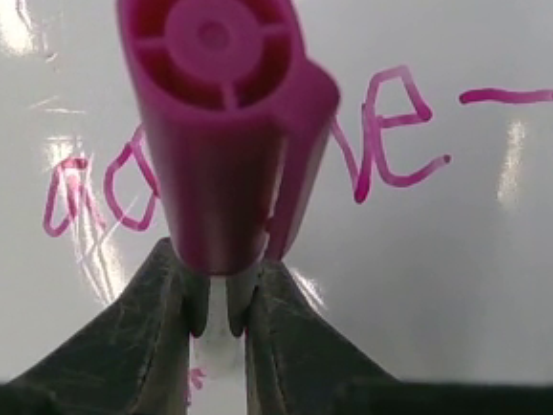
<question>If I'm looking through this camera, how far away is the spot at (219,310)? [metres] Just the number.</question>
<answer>0.12</answer>
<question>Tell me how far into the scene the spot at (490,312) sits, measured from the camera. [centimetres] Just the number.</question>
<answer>18</answer>
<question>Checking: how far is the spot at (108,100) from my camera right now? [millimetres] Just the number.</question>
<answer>191</answer>
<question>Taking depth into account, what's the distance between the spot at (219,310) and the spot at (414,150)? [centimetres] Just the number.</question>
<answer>8</answer>
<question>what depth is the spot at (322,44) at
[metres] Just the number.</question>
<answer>0.18</answer>
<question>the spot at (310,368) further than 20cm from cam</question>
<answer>No.</answer>
